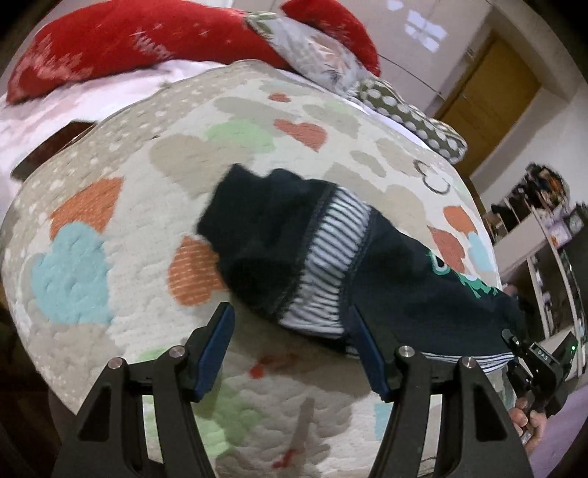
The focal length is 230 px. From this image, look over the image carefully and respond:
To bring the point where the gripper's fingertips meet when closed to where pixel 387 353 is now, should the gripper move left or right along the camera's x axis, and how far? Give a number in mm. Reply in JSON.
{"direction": "right", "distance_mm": 35}

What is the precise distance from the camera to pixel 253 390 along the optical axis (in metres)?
0.128

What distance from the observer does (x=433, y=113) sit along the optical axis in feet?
6.384

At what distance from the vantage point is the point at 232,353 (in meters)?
0.137

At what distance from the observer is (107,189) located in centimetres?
16.3

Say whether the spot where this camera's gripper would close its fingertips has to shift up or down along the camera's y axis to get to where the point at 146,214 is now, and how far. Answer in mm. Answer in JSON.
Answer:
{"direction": "up", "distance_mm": 63}

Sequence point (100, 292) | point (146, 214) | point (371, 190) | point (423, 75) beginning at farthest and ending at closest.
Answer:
point (423, 75) > point (371, 190) > point (146, 214) > point (100, 292)

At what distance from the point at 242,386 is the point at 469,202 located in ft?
2.101

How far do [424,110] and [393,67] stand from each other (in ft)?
1.636

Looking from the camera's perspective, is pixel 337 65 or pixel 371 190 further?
pixel 337 65

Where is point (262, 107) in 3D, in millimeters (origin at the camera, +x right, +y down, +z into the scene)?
(-53, -245, 343)

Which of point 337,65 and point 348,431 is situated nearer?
point 348,431

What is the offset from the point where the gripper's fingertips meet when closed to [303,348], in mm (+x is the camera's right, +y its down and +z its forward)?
(9, 40, 25)

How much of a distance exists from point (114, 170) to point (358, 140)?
0.404 m

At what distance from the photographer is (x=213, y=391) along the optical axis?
0.120 metres

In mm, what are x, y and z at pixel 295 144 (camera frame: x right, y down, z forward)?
(4, -148, 304)

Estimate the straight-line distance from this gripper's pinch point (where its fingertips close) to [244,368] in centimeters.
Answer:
5.8

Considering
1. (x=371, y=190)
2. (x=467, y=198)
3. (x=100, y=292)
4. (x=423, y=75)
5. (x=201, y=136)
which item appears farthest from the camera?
(x=423, y=75)

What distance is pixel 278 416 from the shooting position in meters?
0.124

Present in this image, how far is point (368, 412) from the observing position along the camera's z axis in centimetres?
14.1

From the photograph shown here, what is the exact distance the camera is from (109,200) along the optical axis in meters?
0.159

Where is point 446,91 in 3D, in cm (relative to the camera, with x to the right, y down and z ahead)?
(176.1, -177.5, 165.8)

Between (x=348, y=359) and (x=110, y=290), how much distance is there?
0.629 feet

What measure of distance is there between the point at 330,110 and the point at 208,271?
0.425 metres

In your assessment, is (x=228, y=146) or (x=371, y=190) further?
(x=371, y=190)

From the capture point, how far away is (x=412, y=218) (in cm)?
30.5

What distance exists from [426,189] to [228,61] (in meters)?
0.610
